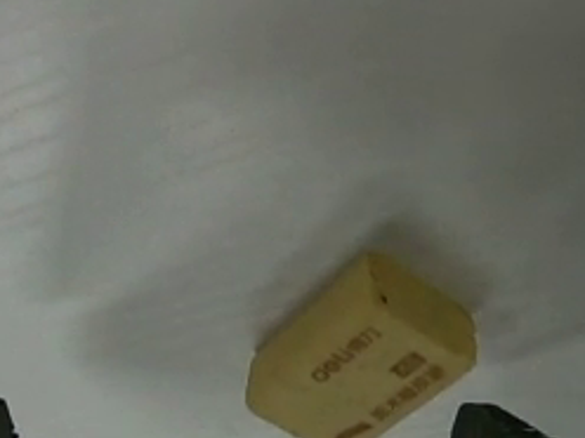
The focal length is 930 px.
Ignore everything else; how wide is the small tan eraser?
0.023 meters
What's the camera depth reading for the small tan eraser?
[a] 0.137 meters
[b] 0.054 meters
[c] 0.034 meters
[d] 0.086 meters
a
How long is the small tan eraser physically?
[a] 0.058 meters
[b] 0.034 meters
b
